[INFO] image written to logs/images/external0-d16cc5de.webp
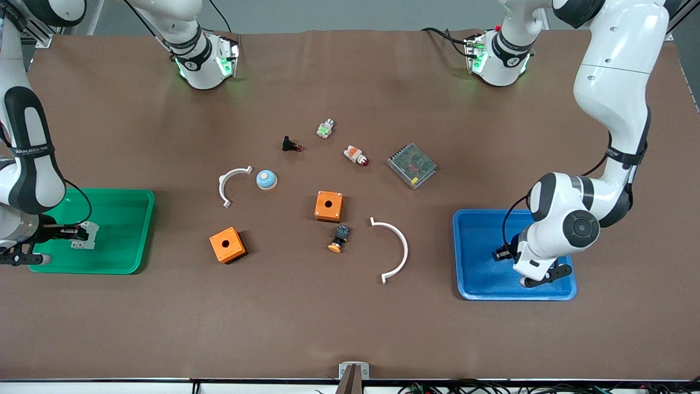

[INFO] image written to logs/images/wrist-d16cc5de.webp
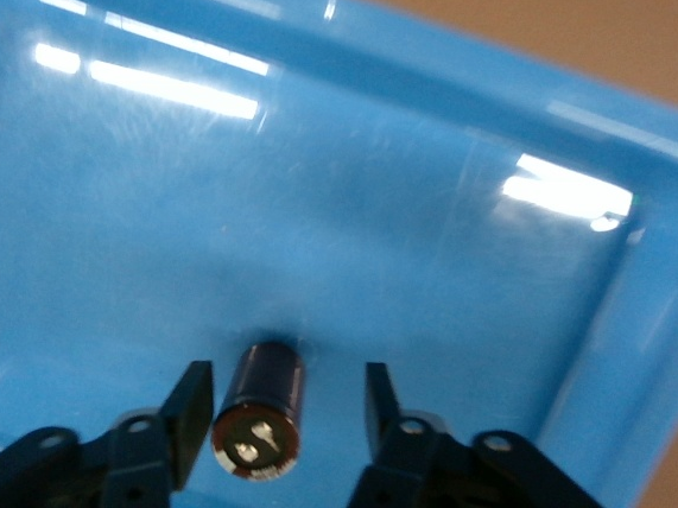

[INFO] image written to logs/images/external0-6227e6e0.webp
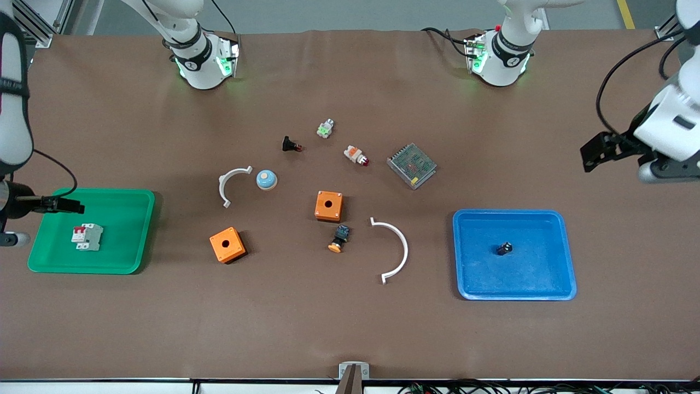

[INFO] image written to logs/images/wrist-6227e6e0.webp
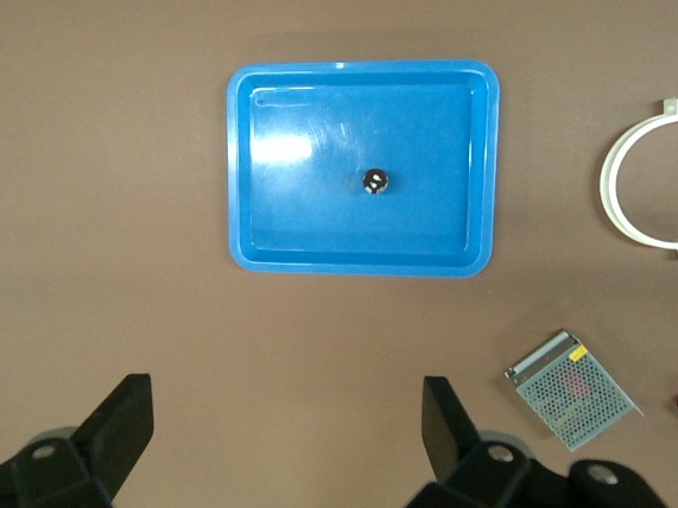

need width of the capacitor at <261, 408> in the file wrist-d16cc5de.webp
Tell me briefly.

Measured across, the capacitor at <261, 408> in the file wrist-d16cc5de.webp comes to 0.027 m.

